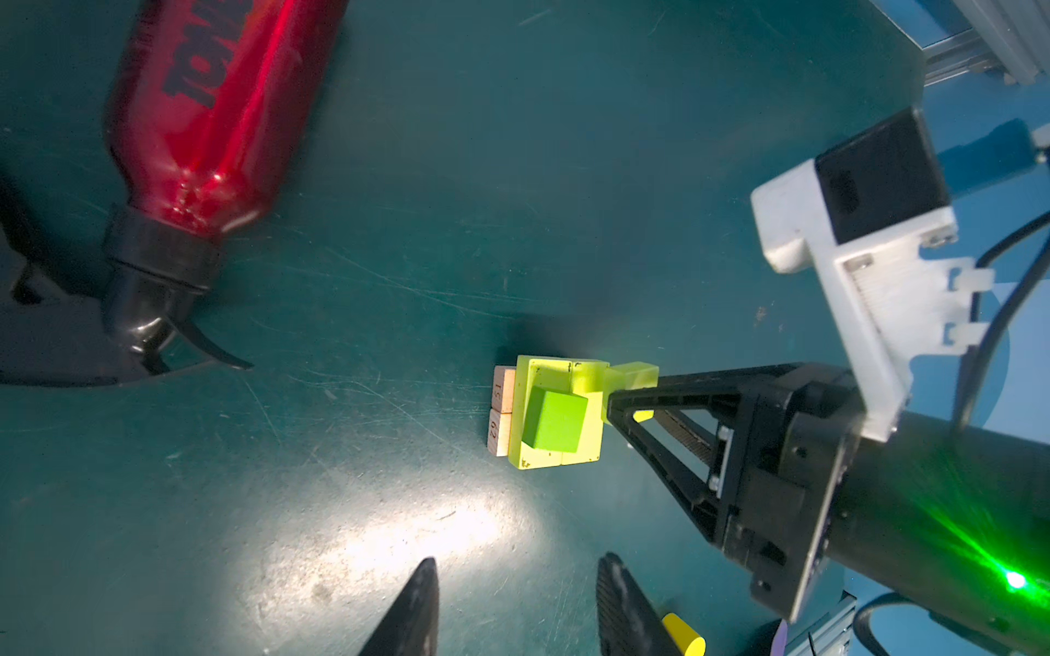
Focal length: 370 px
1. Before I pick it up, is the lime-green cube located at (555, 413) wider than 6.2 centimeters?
No.
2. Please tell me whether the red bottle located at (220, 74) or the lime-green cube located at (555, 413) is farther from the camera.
lime-green cube
